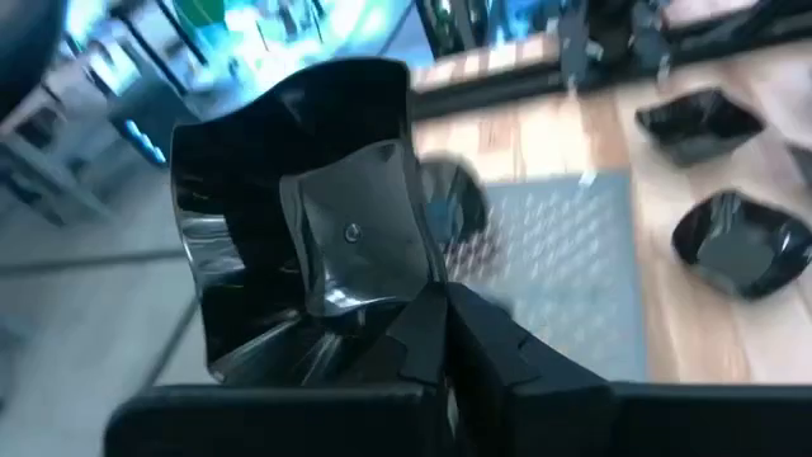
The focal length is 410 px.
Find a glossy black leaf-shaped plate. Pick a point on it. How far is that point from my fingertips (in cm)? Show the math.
Where the fingertips would meet: pixel (446, 304), depth ≈ 11.0 cm
Glossy black leaf-shaped plate: pixel (742, 241), depth ≈ 31.4 cm
Forward = object depth − fingertip depth = 31.4 − 11.0 = 20.4 cm
Right of the fingertips ≈ 24.8 cm
Down from the fingertips ≈ -1.2 cm
Straight-line distance = √(forward² + right² + down²) = √(20.4² + 24.8² + (-1.2)²) = 32.1 cm
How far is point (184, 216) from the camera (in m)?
0.166
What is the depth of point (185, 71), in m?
3.668
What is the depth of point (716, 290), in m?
0.319
